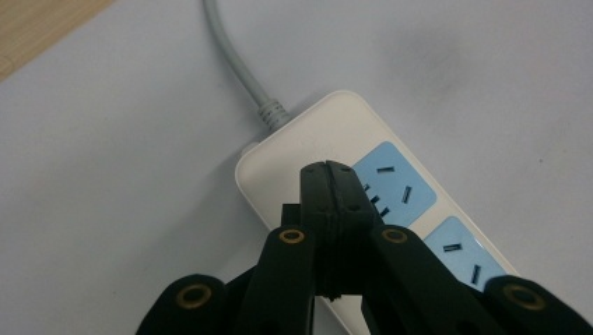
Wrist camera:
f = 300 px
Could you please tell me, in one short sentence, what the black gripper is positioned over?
The black gripper is positioned over a white power strip.
Depth ordering question: the ribbed collar near (270, 112) in front of the point at (550, 49) relative to the camera?
yes
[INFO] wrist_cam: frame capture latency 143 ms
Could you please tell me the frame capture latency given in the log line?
143 ms
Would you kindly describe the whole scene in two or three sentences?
A white power strip with blue socket panels lies diagonally on a pale surface, with a grey cable running from its upper end. A black gripper with brass-coloured rings at its joints reaches in from the bottom and covers part of the strip. A bit of light wood-coloured surface shows in the top left corner.
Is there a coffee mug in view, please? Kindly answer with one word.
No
